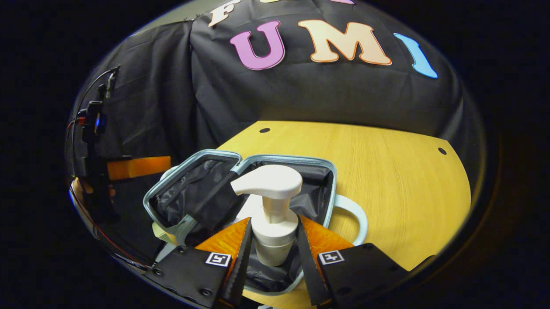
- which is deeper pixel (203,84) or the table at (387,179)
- pixel (203,84)
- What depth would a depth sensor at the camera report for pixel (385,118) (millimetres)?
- 483 mm
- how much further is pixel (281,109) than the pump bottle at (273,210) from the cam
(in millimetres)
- 585 mm
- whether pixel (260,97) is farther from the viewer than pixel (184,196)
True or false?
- true
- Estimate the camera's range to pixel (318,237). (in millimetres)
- 94 mm
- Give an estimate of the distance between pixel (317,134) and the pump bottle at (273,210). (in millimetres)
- 502 mm
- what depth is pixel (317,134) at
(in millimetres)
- 552 mm
